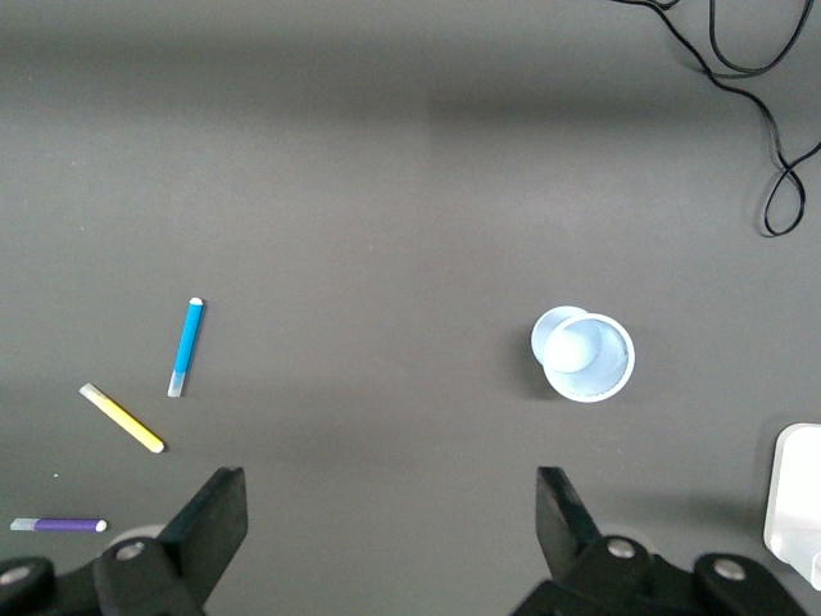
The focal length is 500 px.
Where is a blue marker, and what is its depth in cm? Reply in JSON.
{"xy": [195, 307], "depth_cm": 62.3}
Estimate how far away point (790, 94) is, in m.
0.540
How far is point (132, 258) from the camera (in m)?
0.632
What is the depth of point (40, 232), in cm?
64.0
